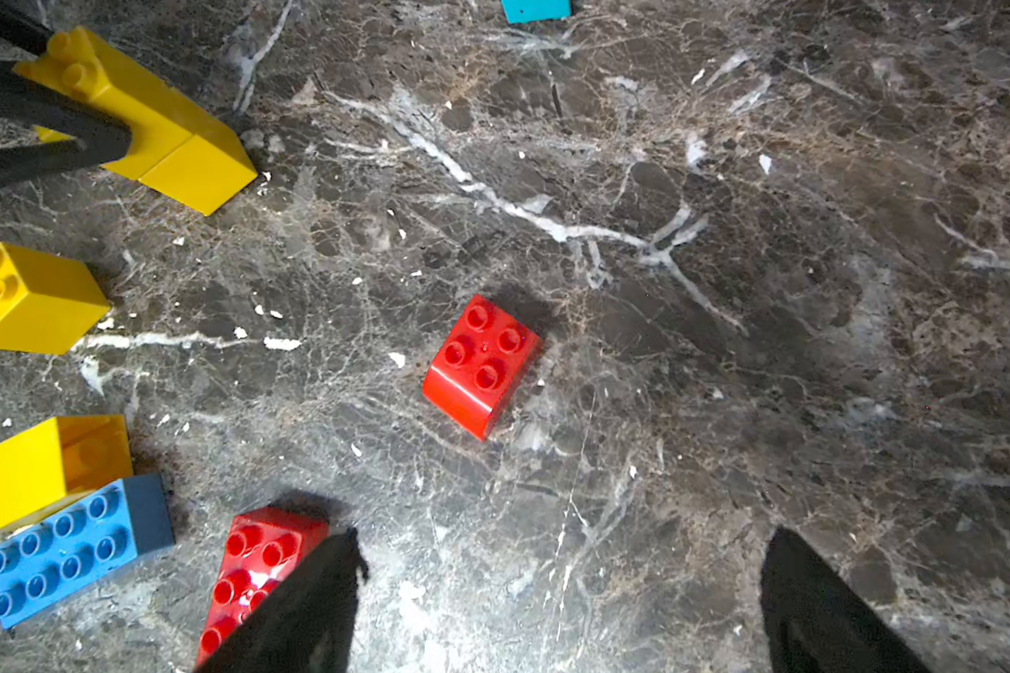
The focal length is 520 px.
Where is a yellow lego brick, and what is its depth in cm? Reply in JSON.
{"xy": [63, 458], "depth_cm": 21.5}
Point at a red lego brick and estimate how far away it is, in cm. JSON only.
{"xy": [488, 352], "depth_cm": 21.2}
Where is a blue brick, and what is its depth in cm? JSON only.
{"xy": [109, 527], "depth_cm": 21.7}
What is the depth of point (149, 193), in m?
0.274
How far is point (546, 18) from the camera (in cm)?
25.6
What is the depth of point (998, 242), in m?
0.212
